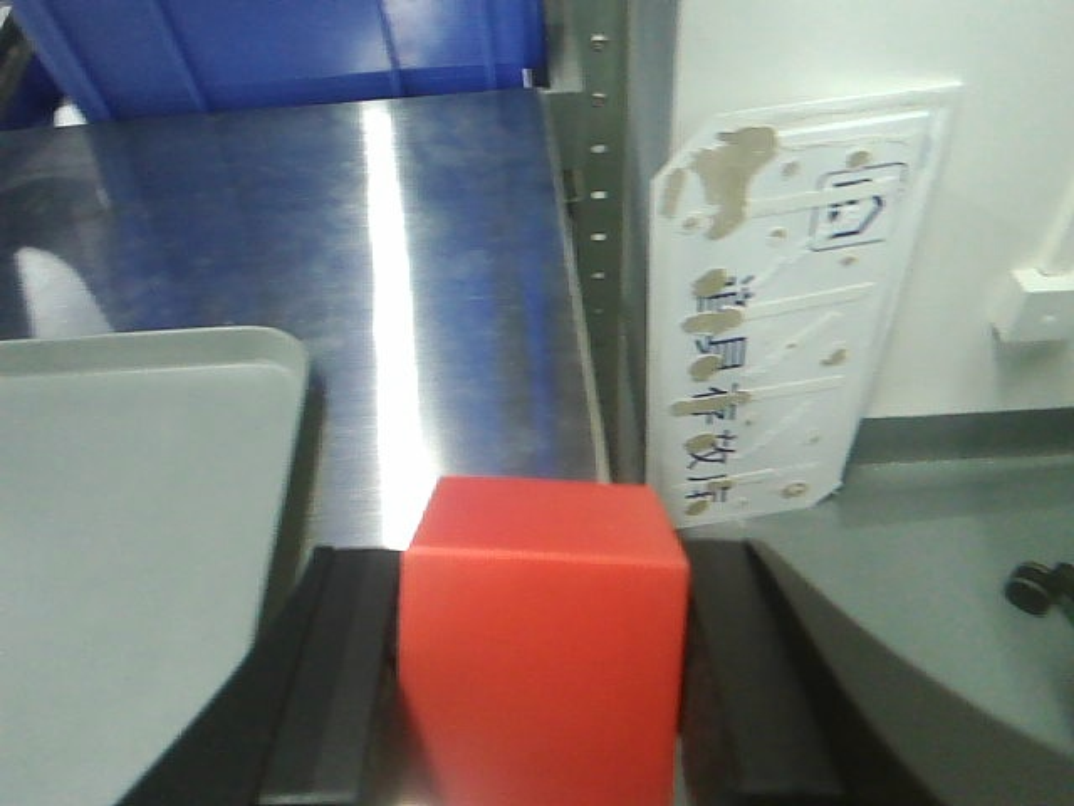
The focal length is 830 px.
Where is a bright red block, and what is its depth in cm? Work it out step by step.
Location: (541, 630)
Opposite edges: (396, 641), (685, 641)
Size in pixels = 685 - 396 = 289 px
True size ≈ 3.3 cm
Depth = focal length * true size / size in pixels = 830 * 3.3 / 289 = 9.5 cm
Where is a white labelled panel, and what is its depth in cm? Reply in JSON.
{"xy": [789, 303], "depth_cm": 94.8}
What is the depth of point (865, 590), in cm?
115.5
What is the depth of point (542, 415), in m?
0.367
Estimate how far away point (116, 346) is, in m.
0.391
